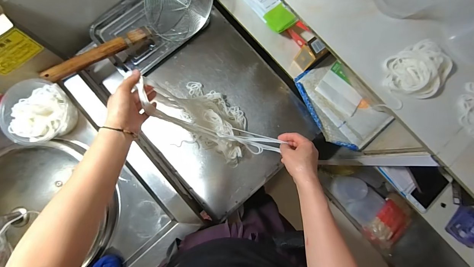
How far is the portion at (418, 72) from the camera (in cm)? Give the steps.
Edge pixels: (382, 66), (452, 66)
Actual size ~ 12.5 cm
Size in the image = 452 - 382 = 70 px
Focal length ~ 240 px
Distance = focal length * actual size / size in the image = 240 * 12.5 / 70 = 42.9 cm
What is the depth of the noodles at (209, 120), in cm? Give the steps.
Edge pixels: (140, 78), (262, 152)
Actual size ~ 33.9 cm
Size in the image = sqrt((262 - 140)**2 + (152 - 78)**2) = 143 px
Distance = focal length * actual size / size in the image = 240 * 33.9 / 143 = 56.9 cm
